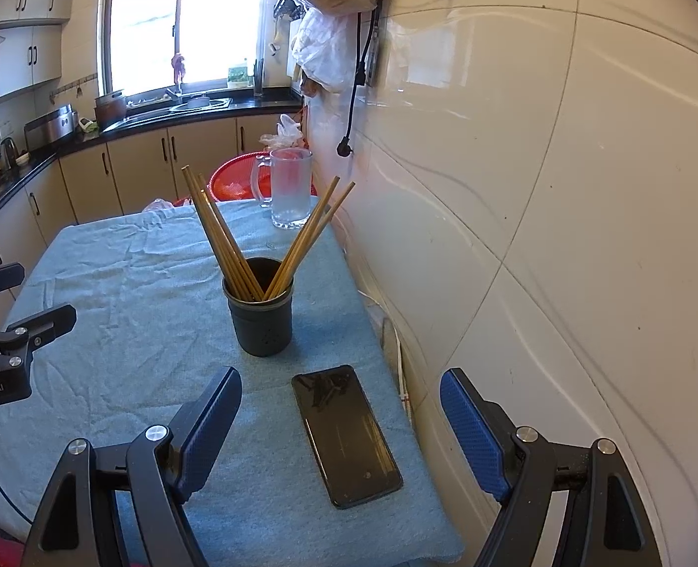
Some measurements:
Let me know whether the spot at <264, 195> is farther from the camera than 40 cm. Reply YES or NO.
YES
Is the spot at <182, 115> nearer to the camera than the spot at <285, 343>, or the other way round?
the spot at <285, 343>
I wonder if the spot at <194, 249> is further away from the camera than the spot at <107, 115>. Reply YES or NO.
NO
From this vantage point, how far off is the spot at <213, 219>? [cm] No need to be exact.
30 cm
